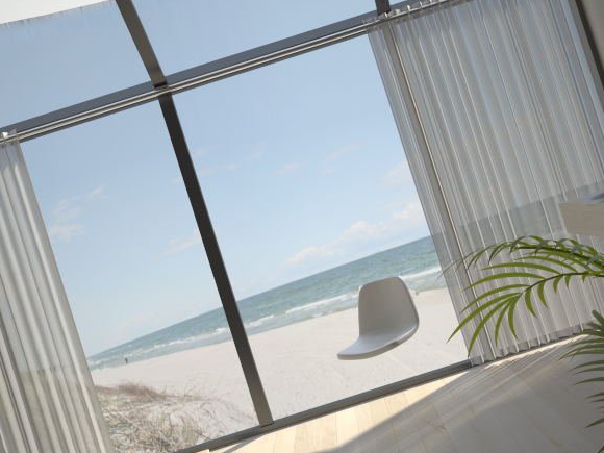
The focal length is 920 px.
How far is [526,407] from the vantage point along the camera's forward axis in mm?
4214

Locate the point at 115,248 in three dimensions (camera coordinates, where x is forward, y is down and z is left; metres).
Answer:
(15.25, 0.35, 3.07)

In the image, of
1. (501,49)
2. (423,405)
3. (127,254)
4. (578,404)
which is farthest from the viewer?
(127,254)

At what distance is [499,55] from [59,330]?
9.77ft

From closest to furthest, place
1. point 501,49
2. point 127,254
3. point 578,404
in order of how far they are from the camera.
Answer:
point 578,404 → point 501,49 → point 127,254

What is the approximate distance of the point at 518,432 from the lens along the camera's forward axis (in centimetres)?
390

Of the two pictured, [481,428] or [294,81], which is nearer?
[481,428]

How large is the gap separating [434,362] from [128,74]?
7077mm

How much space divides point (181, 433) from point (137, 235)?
10.9 feet

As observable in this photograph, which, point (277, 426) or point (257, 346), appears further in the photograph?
point (257, 346)

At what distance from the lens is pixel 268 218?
51.4 feet

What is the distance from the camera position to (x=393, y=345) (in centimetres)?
465

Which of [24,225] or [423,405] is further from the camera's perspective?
[24,225]

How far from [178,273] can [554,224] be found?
35.6 ft

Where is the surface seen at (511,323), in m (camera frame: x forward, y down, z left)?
(1.95, 0.20, -0.44)

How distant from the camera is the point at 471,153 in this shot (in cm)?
525

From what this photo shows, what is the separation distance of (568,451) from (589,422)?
30 cm

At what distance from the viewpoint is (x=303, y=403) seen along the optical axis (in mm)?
15689

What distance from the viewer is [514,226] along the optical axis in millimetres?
5266

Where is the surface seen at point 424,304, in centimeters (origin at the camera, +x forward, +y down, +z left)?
(1557, 131, -207)

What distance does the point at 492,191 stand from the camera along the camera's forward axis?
5255mm

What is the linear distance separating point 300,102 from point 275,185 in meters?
1.48

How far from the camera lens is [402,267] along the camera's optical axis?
1558 centimetres
